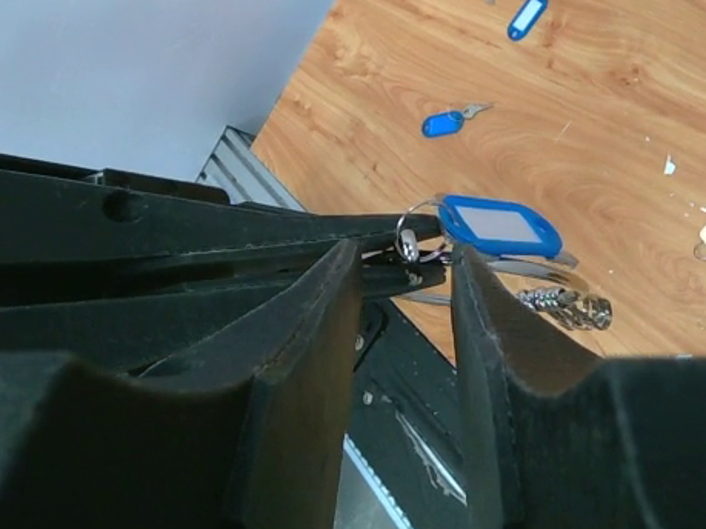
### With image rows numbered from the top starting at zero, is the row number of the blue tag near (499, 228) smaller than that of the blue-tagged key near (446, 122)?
No

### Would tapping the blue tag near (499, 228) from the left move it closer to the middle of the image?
No

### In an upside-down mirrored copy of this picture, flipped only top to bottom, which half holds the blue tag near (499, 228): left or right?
Right

